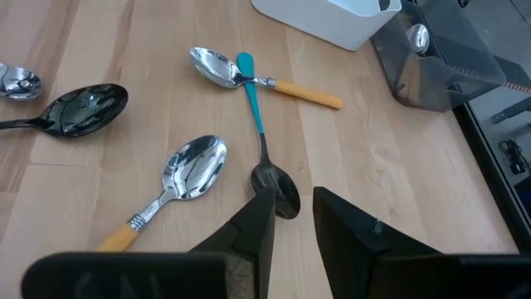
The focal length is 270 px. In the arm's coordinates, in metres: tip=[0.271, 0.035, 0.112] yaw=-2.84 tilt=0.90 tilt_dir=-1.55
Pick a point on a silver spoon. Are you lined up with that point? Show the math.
Silver spoon: pixel (21, 84)
Spot straight below the gripper: (228, 246)
Offset right in the image ≈ -0.170 m
Offset up in the image ≈ 0.105 m
Image right, in the arm's axes = (cos(yaw), sin(yaw)) = (cos(-2.84), sin(-2.84)) = (-0.955, -0.297)
Image up, in the arm's axes = (-sin(yaw), cos(yaw)) = (0.297, -0.955)
Move = offset right · image right + offset up · image up = -0.170 · (-0.955, -0.297) + 0.105 · (0.297, -0.955) = (0.194, -0.050) m
Target = tip + move = (0.271, 0.035) + (0.194, -0.050) = (0.465, -0.015) m
Distance to move = √(0.194² + (-0.050)²) = 0.200 m
Lined up (within 0.02 m)? 0.200 ≥ 0.02, so no
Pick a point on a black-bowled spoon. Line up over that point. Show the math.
Black-bowled spoon: pixel (87, 108)
Spot straight below the gripper: (228, 246)
Offset right in the image ≈ -0.120 m
Offset up in the image ≈ 0.089 m
Image right, in the arm's axes = (cos(yaw), sin(yaw)) = (cos(-2.84), sin(-2.84)) = (-0.955, -0.297)
Image up, in the arm's axes = (-sin(yaw), cos(yaw)) = (0.297, -0.955)
Move = offset right · image right + offset up · image up = -0.120 · (-0.955, -0.297) + 0.089 · (0.297, -0.955) = (0.141, -0.049) m
Target = tip + move = (0.271, 0.035) + (0.141, -0.049) = (0.412, -0.014) m
Distance to move = √(0.141² + (-0.049)²) = 0.149 m
Already lined up (within 0.02 m)? 0.149 ≥ 0.02, so no
